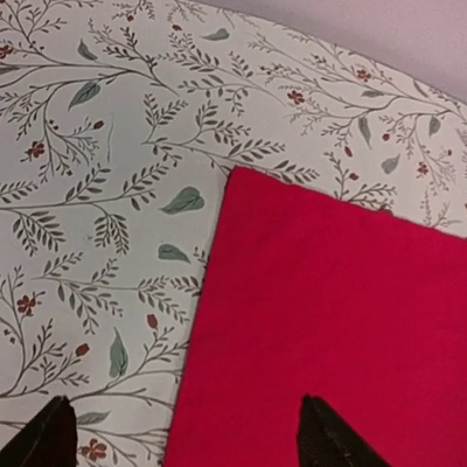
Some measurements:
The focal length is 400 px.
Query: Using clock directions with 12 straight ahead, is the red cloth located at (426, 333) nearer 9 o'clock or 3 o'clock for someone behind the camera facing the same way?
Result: 3 o'clock
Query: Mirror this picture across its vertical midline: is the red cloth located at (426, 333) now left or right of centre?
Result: left
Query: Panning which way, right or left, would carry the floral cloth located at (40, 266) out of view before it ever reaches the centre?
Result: right
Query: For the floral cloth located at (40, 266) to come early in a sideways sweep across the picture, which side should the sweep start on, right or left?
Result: left
